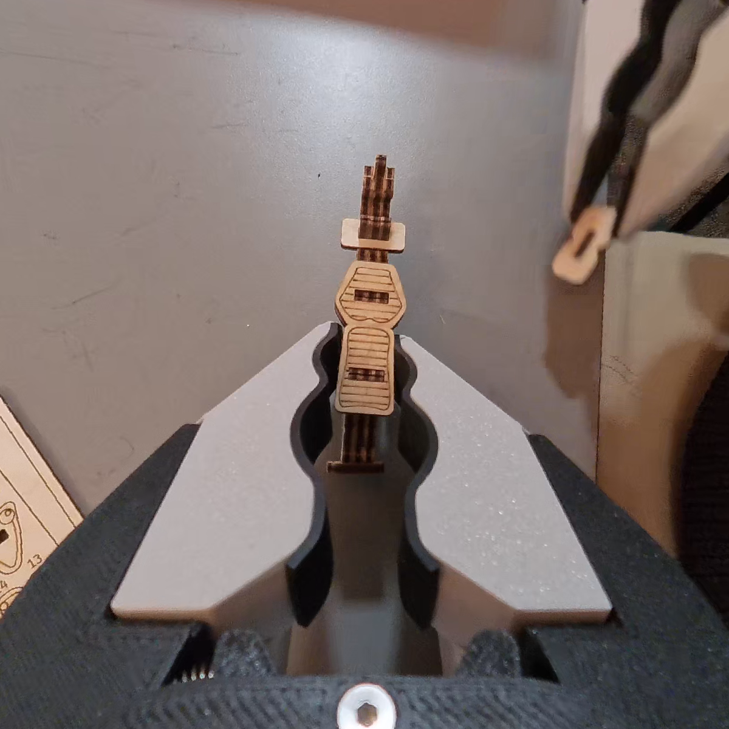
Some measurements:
Question: What distance separates the slim layered wooden model assembly at [367, 336] from the camera? Tell me briefly.
Answer: The camera is 12.8 centimeters from the slim layered wooden model assembly at [367, 336].

Question: How far is it from the grey tabletop at [107, 116] over to the slim layered wooden model assembly at [367, 336]? Tell me briefly.
Answer: About 15.1 centimeters apart.

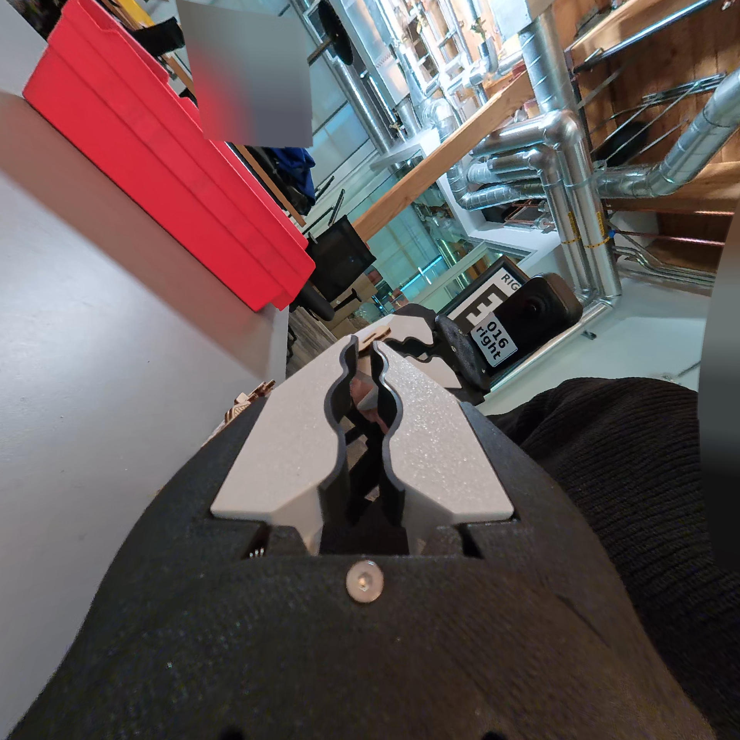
Question: What distance separates the red bin at [160, 160] from the camera? Tell me briefly.
Answer: The camera is 30.7 centimeters from the red bin at [160, 160].

Question: How far is it from the spot at [202, 185] over to the red bin at [160, 160]? Tell me briefly.
Answer: About 3.9 centimeters apart.

